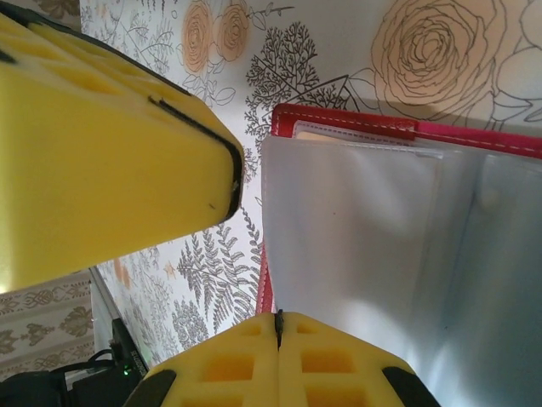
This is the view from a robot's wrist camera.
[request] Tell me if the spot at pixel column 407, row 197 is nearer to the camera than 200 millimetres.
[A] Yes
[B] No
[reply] A
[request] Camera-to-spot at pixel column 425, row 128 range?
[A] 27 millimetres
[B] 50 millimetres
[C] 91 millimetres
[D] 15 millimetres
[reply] C
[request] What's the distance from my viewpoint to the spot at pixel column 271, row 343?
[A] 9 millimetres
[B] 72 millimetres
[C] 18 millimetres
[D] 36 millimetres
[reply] B
